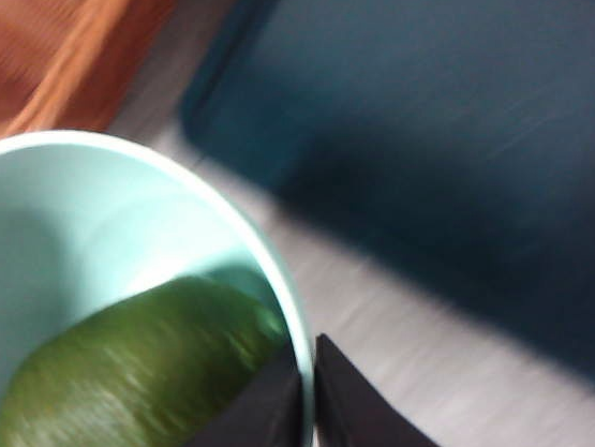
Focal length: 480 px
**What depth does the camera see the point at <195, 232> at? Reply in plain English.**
Measured from the camera, the point at <195, 232> is 0.151 metres away.

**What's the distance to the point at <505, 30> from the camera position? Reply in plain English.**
Seen from the camera, the point at <505, 30> lies at a depth of 0.224 metres.

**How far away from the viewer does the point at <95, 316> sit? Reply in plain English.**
The point at <95, 316> appears at a camera distance of 0.127 metres.

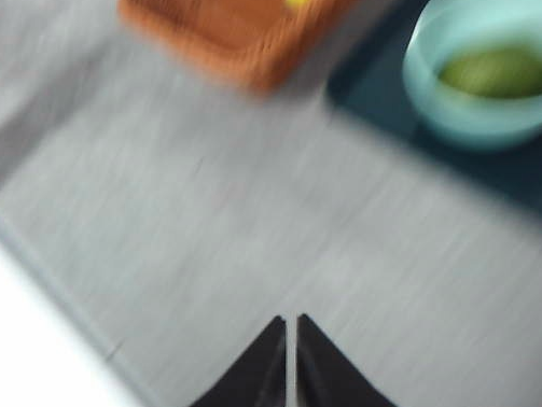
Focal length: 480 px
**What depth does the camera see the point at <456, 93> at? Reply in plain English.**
Measured from the camera, the point at <456, 93> is 0.331 metres away.

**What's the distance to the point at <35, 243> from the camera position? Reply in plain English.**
Seen from the camera, the point at <35, 243> lies at a depth of 0.435 metres.

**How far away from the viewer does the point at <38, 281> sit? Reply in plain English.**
The point at <38, 281> appears at a camera distance of 0.414 metres.

